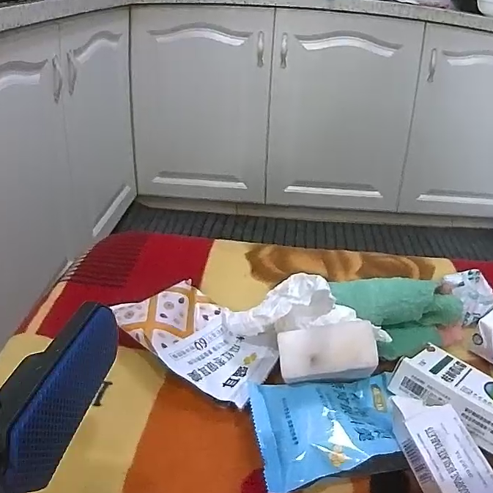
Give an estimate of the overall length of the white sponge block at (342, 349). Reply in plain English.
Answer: At full length, the white sponge block at (342, 349) measures close to 5.5 cm.
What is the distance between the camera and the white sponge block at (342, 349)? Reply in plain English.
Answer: Measured from the camera, the white sponge block at (342, 349) is 24.4 cm away.
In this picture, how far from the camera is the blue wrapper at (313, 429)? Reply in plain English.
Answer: Looking through the camera, the blue wrapper at (313, 429) is about 22.5 cm away.
